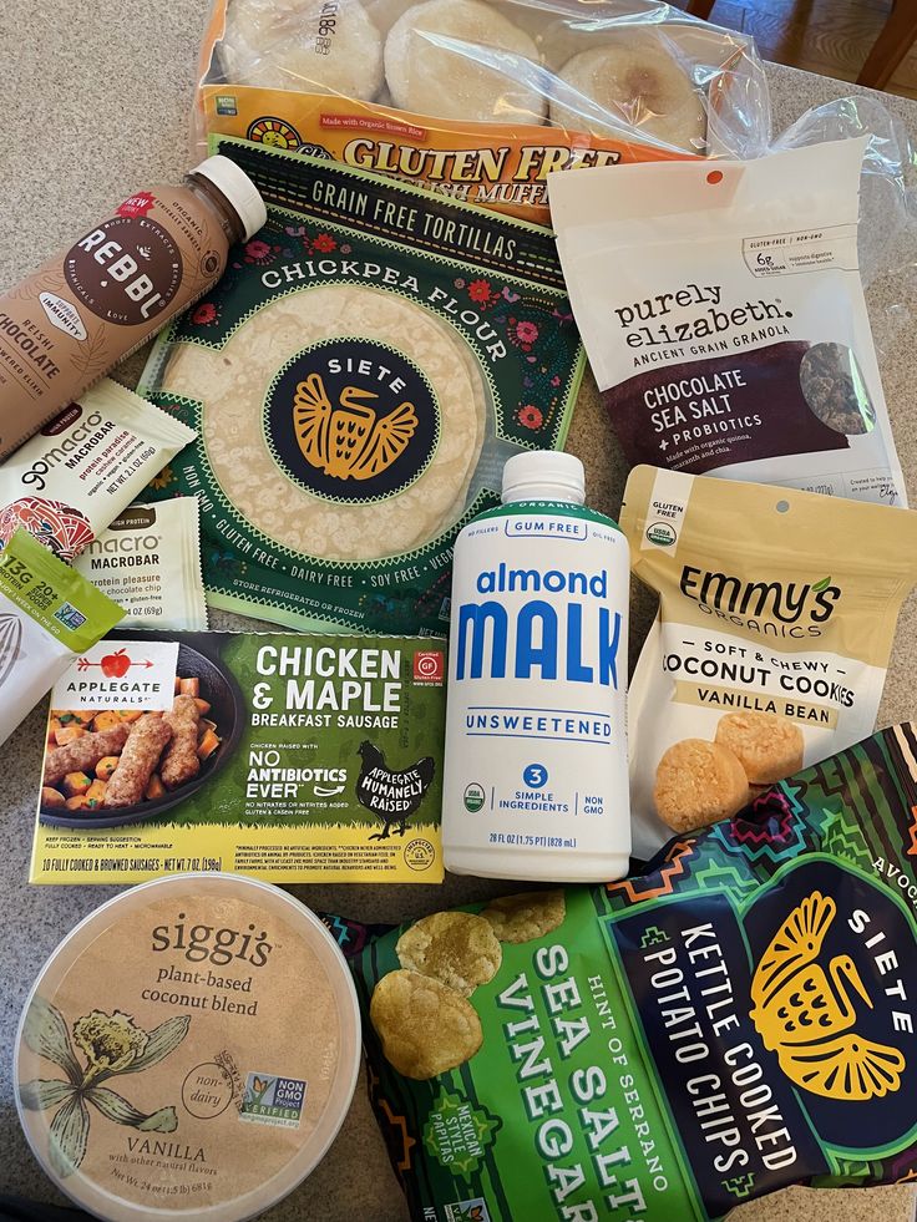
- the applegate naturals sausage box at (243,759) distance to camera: 50 centimetres
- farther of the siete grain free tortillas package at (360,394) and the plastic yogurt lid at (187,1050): the siete grain free tortillas package
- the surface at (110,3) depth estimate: 56 centimetres
